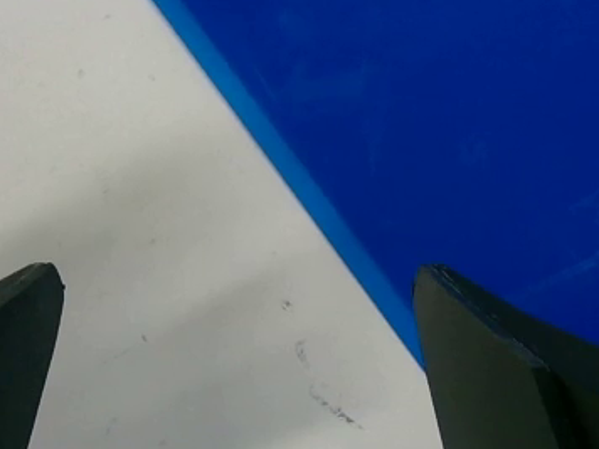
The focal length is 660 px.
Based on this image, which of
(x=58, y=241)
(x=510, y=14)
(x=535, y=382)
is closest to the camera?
(x=535, y=382)

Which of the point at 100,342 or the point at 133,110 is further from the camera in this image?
the point at 100,342

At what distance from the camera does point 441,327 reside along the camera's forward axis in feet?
0.434

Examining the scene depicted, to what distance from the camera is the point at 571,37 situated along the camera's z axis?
9.36 inches

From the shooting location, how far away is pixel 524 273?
0.842 feet

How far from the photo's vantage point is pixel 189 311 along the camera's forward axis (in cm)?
26.4

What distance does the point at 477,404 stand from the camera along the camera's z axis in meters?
0.112

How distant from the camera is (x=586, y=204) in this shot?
0.822ft

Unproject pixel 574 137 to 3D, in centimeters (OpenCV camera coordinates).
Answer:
(10.0, -3.2, 24.5)

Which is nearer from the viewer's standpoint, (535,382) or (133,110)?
(535,382)

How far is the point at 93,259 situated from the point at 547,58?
0.189 meters

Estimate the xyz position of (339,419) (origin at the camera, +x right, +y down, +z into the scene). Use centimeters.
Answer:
(1.6, 8.0, 27.3)

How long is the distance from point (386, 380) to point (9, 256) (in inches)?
6.33

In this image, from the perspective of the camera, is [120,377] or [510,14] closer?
[510,14]

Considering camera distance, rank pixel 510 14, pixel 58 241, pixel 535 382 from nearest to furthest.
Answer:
pixel 535 382, pixel 510 14, pixel 58 241

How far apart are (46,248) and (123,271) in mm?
33

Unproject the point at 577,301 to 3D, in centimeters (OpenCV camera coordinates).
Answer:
(10.6, 3.0, 25.9)

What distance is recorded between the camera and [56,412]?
275 millimetres

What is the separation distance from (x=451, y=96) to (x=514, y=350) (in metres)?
0.164

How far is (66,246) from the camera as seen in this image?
0.260 m

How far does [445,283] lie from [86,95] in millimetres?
171

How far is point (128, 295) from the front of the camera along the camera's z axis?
0.263 meters

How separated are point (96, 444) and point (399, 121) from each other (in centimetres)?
18.4
